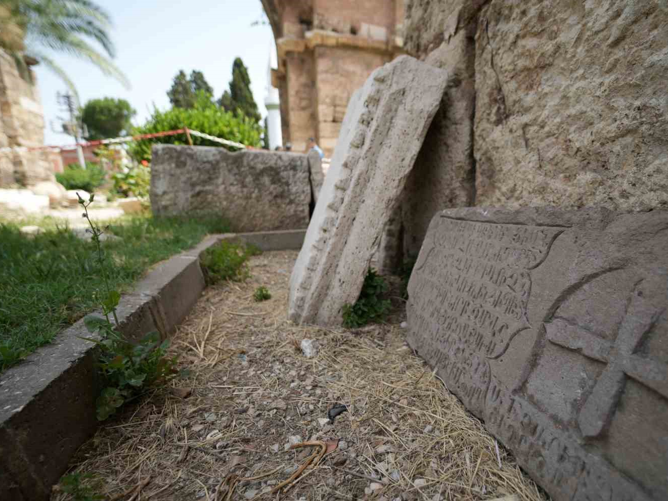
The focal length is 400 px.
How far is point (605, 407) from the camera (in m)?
0.693
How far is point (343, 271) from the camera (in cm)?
138.3
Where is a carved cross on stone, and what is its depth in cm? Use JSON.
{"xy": [640, 370], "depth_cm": 66.5}
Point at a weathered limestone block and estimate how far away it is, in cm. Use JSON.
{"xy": [362, 184], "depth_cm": 134.9}
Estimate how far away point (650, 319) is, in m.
0.680
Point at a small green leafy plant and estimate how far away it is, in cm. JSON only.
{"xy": [119, 349], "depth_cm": 93.8}
